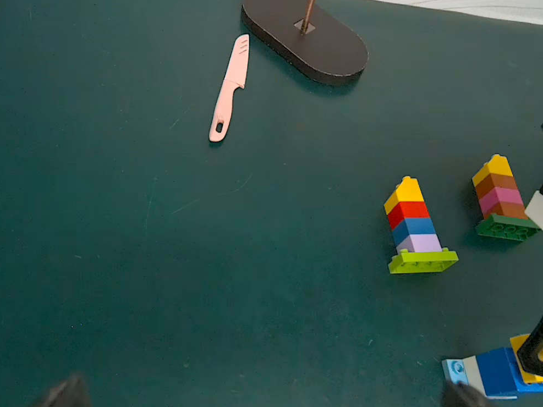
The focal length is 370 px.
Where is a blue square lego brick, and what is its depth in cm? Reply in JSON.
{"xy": [415, 225], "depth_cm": 39.2}
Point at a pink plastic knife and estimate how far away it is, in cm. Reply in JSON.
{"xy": [239, 60], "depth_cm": 51.6}
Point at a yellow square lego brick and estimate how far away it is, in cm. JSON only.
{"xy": [407, 190], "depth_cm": 41.5}
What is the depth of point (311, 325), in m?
0.352
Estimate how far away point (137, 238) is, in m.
0.368
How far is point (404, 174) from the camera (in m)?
0.465
